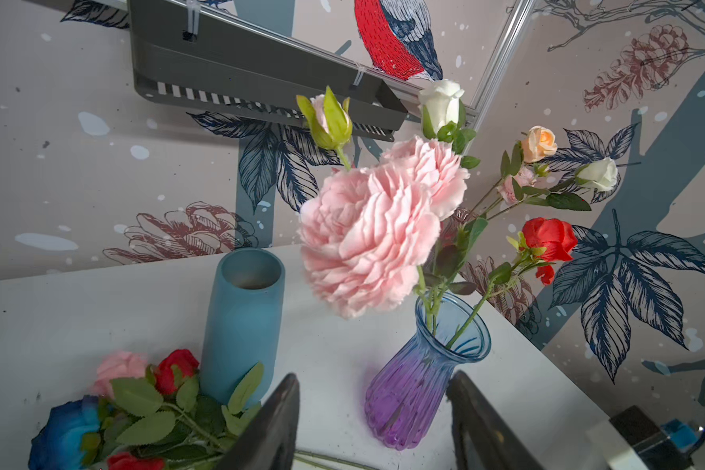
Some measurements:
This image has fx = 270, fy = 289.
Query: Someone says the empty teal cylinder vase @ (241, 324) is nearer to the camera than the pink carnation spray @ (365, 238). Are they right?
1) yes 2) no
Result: 2)
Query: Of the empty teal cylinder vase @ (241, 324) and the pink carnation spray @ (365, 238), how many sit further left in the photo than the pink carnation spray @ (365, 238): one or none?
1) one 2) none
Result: 1)
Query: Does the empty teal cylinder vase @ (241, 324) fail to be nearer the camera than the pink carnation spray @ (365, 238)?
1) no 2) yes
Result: 2)
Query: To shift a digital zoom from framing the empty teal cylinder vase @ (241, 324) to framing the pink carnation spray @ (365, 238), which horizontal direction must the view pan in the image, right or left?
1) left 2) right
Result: 2)
